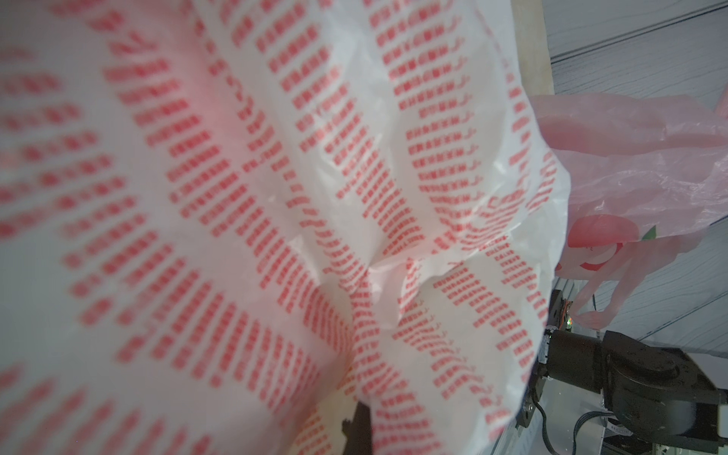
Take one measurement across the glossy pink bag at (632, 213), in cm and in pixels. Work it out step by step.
Physical size ≈ 19.2 cm
Edge pixels: (629, 97), (635, 288)
Size in the image = √((635 − 629)² + (288 − 97)²) = 191 px
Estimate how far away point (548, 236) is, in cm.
9.6
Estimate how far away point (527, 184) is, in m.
0.08
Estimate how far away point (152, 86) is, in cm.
4.6
